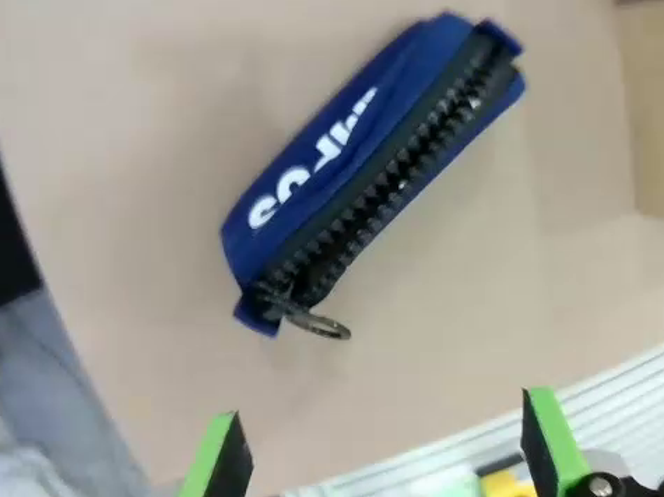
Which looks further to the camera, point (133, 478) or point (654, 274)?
point (133, 478)

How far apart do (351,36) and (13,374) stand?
4.243 ft

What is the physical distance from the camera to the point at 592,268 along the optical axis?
396mm

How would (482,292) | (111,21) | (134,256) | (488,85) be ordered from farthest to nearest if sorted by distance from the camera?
(482,292) → (134,256) → (111,21) → (488,85)

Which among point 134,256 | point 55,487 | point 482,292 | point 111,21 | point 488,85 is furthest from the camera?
point 55,487

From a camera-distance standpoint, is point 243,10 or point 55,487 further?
point 55,487

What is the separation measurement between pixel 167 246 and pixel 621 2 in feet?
1.318

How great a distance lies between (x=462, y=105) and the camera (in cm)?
24.5

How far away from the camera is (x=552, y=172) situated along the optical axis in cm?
36.7

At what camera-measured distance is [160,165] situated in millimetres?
322

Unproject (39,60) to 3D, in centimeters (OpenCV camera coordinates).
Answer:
(-19.8, -12.7, 28.7)

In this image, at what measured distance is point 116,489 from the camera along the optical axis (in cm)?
129.9

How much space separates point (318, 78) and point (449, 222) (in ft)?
0.458

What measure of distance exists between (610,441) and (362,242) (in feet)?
2.001

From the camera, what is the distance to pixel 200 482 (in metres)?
0.105

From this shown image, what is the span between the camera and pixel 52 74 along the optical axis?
0.292 meters

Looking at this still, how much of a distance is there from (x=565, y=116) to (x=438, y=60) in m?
0.168

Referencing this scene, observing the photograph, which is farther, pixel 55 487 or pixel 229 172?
pixel 55 487

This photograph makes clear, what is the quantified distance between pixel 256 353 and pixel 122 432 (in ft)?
0.444

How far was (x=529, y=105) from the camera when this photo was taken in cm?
34.9

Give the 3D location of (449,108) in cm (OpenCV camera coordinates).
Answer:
(5.8, -7.1, 24.4)

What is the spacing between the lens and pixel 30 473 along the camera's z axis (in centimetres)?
121.9

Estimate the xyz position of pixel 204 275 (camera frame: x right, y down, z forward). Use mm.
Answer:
(-89, 18, 347)
